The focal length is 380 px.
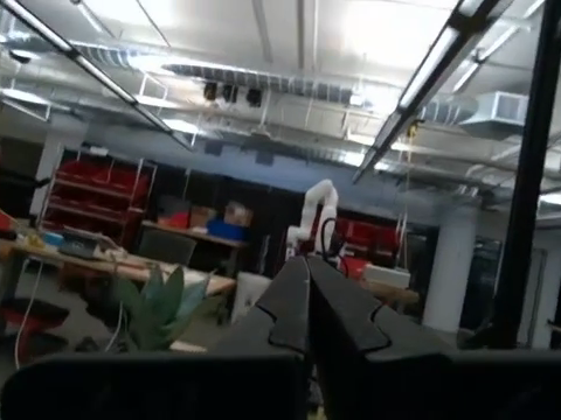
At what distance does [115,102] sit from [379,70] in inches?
133.02

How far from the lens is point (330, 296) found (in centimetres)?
8.0

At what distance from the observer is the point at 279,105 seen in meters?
4.574

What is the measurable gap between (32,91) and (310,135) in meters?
3.811

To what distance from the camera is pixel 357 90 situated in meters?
3.808

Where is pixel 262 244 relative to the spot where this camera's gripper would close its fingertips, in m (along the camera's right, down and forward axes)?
(-0.236, 0.412, 4.621)

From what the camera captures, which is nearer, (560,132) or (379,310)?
(379,310)

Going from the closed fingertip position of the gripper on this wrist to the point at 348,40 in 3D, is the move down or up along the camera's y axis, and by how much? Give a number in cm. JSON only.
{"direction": "up", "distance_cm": 151.2}

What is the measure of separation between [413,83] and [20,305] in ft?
10.416

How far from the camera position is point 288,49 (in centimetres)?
364.9

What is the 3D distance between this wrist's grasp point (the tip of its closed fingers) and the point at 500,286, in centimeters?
75.5

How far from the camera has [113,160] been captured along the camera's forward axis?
5.105 meters

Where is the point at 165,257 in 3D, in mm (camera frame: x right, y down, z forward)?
(-1023, 421, 3331)

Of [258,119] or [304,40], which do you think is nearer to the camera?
[304,40]

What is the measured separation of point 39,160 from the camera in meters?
5.057

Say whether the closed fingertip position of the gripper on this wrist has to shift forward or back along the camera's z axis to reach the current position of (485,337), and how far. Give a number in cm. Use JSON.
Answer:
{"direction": "forward", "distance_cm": 60.9}

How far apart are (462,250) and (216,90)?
153.02 inches

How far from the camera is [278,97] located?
4.571m

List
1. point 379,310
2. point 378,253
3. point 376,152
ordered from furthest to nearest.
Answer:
1. point 376,152
2. point 378,253
3. point 379,310

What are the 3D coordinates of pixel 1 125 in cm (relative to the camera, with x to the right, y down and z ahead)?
(-384.5, -116.8, 509.2)

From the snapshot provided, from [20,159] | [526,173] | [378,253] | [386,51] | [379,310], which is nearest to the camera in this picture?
[379,310]

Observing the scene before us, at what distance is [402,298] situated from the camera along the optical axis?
2.415 metres

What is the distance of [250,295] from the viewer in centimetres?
386.4

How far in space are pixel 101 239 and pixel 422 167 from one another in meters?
3.918

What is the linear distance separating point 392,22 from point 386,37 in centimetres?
18.1

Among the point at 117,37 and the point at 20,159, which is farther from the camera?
the point at 20,159

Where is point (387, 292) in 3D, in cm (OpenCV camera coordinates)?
(68.2, 52.8, 242.3)
